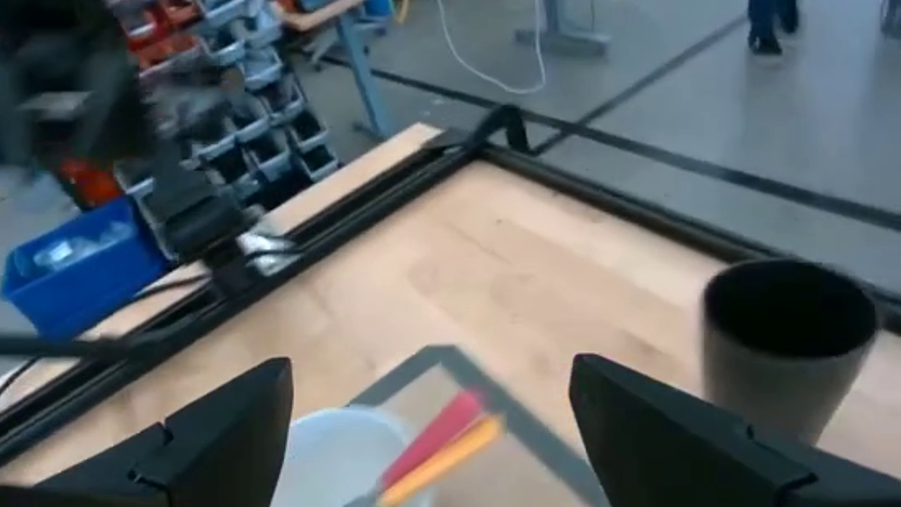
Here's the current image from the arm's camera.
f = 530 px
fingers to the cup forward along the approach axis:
19cm
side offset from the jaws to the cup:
right 23cm
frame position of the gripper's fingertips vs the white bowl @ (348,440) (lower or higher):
higher
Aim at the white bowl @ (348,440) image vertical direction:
down
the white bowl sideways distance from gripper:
left 3cm
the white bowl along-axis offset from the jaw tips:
24cm
